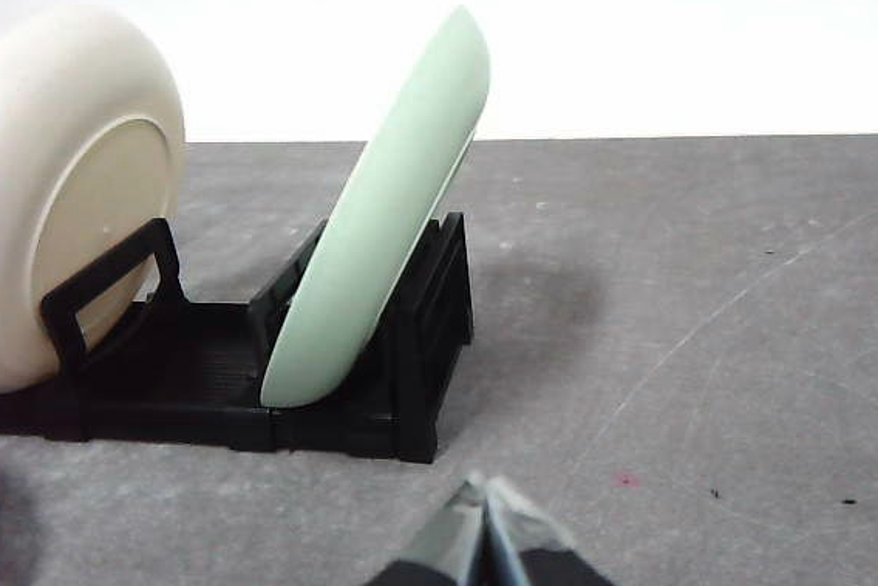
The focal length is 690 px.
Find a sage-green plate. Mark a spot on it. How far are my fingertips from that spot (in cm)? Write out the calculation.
Where the fingertips would meet: pixel (486, 495), depth ≈ 13.4 cm
Sage-green plate: pixel (404, 170), depth ≈ 24.0 cm
Forward = object depth - fingertip depth = 24.0 - 13.4 = 10.6 cm
Right of the fingertips ≈ -2.8 cm
Down from the fingertips ≈ -9.1 cm
Total distance = √(forward² + right² + down²) = √(10.6² + (-2.8)² + (-9.1)²) = 14.2 cm
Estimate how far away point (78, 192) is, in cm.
31.1
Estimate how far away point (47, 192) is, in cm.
28.9
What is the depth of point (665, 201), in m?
0.579
